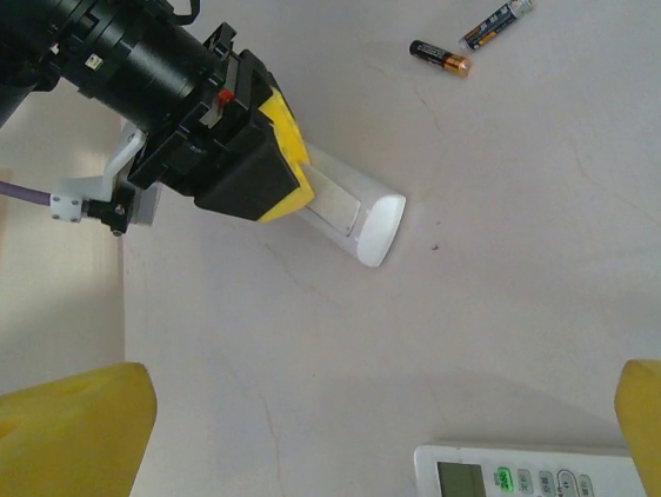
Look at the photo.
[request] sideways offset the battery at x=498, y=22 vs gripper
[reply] About 62 mm right.
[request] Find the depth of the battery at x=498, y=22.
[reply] About 249 mm.
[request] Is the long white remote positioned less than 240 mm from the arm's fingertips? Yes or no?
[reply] yes
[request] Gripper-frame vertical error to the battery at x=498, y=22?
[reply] Should be 57 mm up.
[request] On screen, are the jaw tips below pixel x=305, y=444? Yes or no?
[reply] No.
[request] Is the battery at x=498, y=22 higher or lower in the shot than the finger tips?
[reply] In the shot, the battery at x=498, y=22 appears higher than the finger tips.
